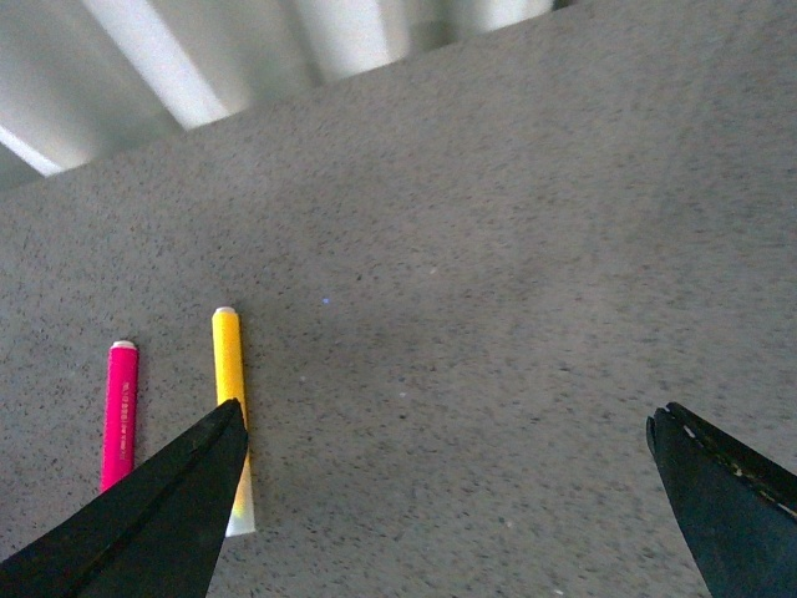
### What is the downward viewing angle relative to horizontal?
62 degrees

